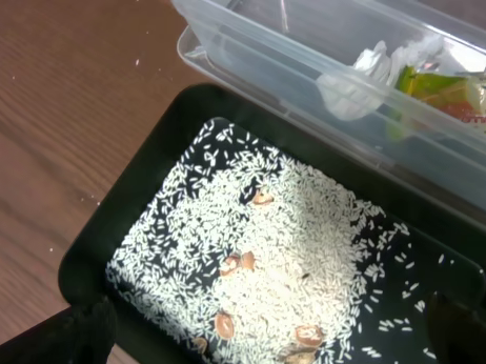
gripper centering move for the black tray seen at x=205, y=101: left 0.05 meters, up 0.02 meters
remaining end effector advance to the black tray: 0.21 meters
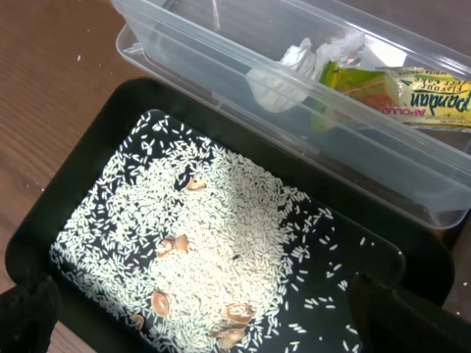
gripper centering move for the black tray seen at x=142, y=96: left 0.05 meters, up 0.01 meters
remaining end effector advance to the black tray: 0.21 meters
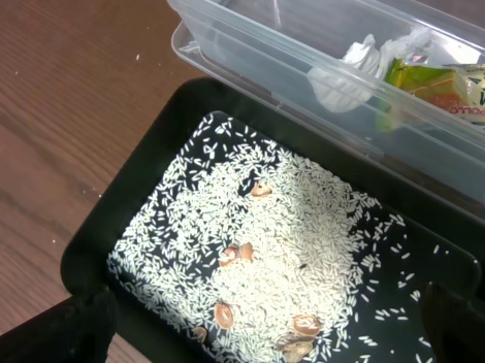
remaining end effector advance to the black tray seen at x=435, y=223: 0.13 meters
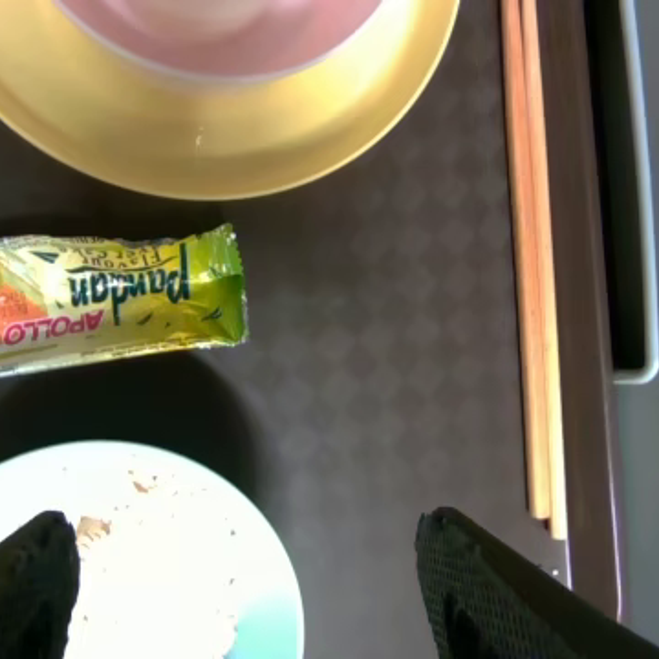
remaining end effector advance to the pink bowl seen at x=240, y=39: 0.14 meters
